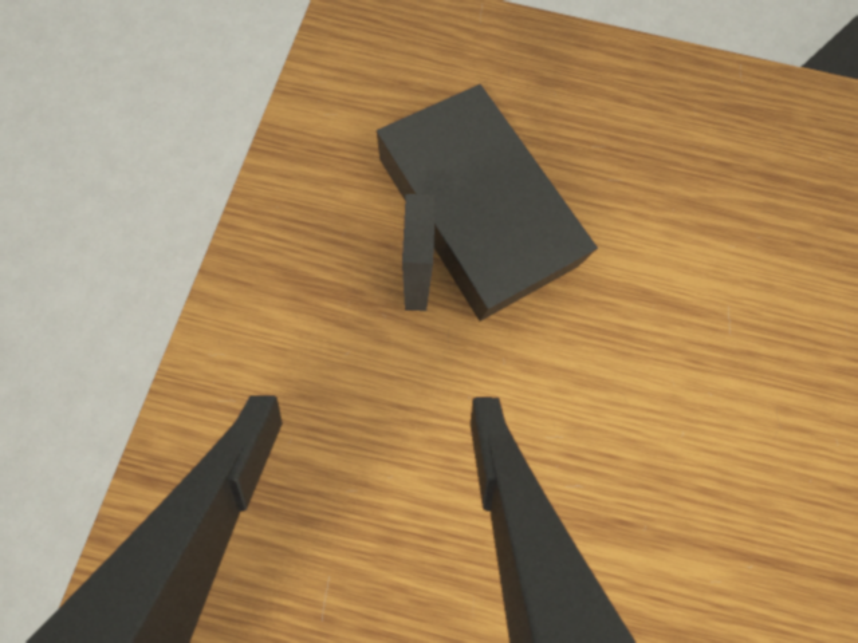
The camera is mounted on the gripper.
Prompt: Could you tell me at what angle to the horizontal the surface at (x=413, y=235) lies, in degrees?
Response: 0

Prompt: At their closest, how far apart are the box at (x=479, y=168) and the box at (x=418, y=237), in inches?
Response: 0.5

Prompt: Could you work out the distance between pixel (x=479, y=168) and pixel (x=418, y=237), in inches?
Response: 6.3

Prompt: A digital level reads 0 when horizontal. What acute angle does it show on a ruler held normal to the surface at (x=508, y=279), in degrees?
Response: 90

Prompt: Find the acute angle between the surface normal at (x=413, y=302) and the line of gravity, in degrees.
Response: 90

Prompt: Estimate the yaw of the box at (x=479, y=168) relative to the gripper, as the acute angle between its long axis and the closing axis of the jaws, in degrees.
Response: 60

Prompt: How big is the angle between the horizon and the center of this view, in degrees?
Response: 75

